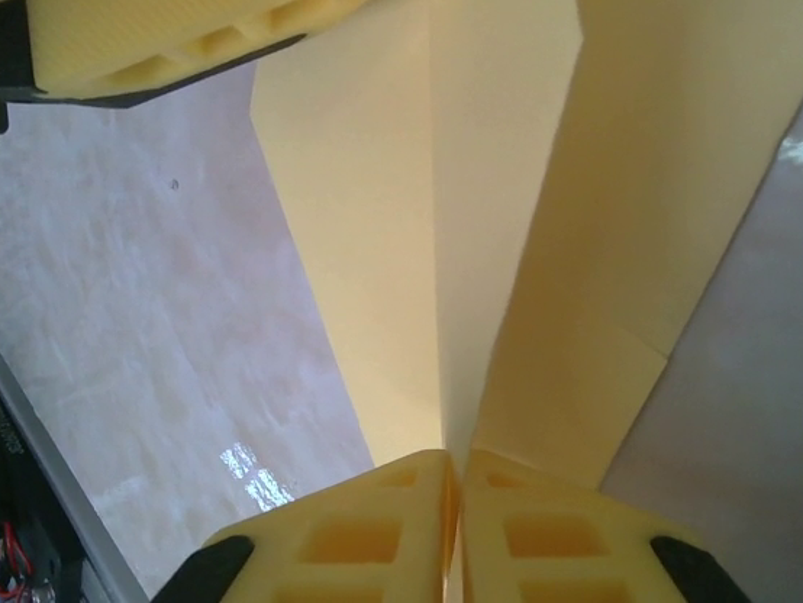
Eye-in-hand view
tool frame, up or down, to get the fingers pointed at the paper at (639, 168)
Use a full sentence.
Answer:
For pointing at the paper at (639, 168), the required vertical shift in the gripper's frame is up.
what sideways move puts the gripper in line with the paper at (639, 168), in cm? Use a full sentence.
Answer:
The left-right offset of the paper at (639, 168) with respect to the end effector is 2.7 cm to the right.
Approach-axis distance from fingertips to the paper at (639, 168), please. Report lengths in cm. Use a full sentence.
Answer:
Counting only the direction the gripper points, the paper at (639, 168) is ahead of the jaw tips by 1.2 cm.
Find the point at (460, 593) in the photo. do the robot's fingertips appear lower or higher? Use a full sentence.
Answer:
In the photo, the robot's fingertips appear higher than the point at (460, 593).
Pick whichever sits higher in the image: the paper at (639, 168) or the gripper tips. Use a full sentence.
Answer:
The paper at (639, 168) is higher in the image.
